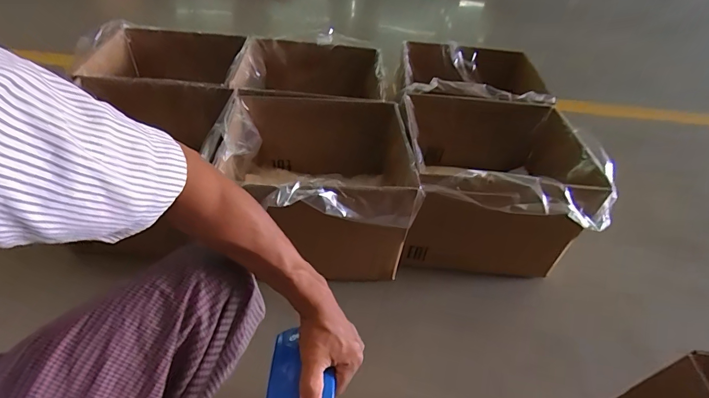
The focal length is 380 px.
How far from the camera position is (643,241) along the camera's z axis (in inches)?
40.72

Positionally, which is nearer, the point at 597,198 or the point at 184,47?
the point at 597,198

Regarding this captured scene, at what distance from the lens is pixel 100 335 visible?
1.191 ft

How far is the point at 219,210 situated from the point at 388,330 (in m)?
0.588

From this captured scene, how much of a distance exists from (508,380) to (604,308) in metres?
0.295

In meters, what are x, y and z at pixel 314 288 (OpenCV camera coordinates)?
(-0.048, 0.104, 0.445)

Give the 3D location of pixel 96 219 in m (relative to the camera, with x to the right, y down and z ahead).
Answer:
(-0.207, 0.016, 0.295)

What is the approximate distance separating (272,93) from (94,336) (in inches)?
27.00

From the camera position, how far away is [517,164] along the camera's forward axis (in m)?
1.102

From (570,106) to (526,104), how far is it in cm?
57.9

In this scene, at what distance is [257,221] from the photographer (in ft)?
1.349

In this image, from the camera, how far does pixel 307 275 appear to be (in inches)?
17.51

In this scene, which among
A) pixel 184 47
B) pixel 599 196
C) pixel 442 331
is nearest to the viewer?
pixel 599 196

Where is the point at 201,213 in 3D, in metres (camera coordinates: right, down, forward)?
(-0.158, 0.015, 0.386)

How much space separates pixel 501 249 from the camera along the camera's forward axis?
0.884m

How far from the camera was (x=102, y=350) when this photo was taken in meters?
0.361

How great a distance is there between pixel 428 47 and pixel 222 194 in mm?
1010

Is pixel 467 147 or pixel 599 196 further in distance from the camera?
pixel 467 147

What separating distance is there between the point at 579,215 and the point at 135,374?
0.783 m

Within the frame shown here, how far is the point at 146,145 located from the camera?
0.326m

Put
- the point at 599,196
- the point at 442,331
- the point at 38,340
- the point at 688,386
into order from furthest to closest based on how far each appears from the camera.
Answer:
the point at 442,331
the point at 599,196
the point at 688,386
the point at 38,340

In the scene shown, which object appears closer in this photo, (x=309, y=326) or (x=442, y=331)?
(x=309, y=326)

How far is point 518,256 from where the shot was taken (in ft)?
2.939
